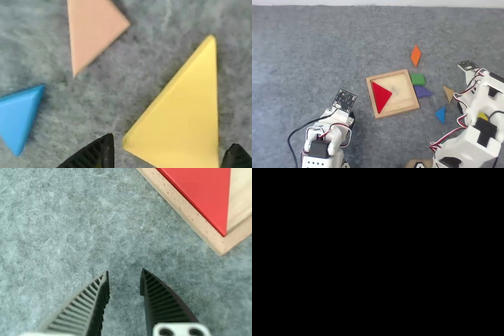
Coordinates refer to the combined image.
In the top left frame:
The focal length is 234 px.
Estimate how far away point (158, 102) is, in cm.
11.7
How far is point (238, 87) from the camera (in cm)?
11.1
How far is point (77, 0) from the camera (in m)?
0.098
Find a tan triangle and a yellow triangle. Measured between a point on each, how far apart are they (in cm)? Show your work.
Tan triangle: pixel (90, 22), depth: about 10.1 cm
Yellow triangle: pixel (185, 128), depth: about 12.3 cm
Offset across the image: about 6.7 cm
Depth offset = 12.3 - 10.1 = 2.2 cm
Distance = sqrt(offset across the image^2 + depth offset^2) = sqrt(6.7^2 + 2.2^2) = 7.1 cm
